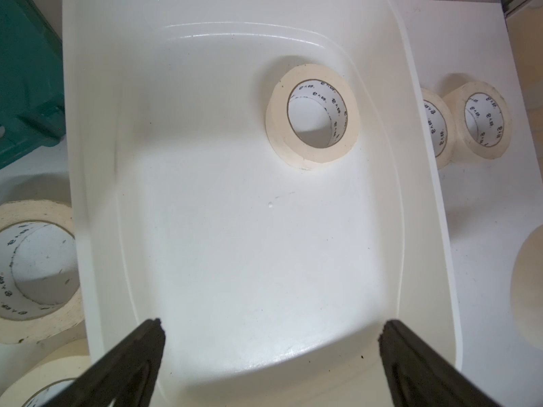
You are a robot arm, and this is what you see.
(1) Estimate how far from the lens the white plastic tub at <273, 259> is. Answer in cm. Tell me briefly.
Solution: Roughly 28.2 centimeters from the viewpoint.
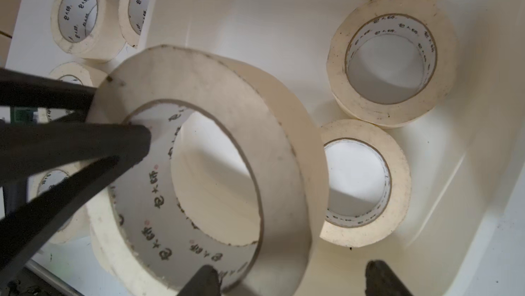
(2) Estimate how far from the lens the white plastic tub at <248, 10> is. Answer in cm. Tell me briefly.
Solution: Roughly 30.2 centimeters from the viewpoint.
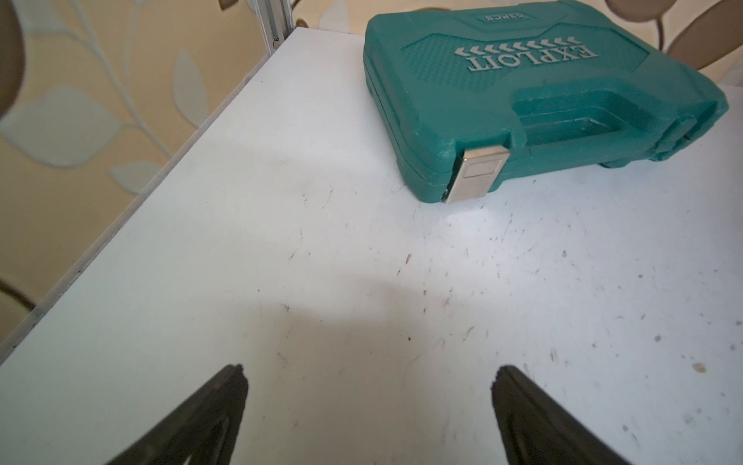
(3) Estimate how far from the lens the teal tool case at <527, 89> is. Answer in cm. Tell me briefly.
Solution: Roughly 18.6 centimeters from the viewpoint.
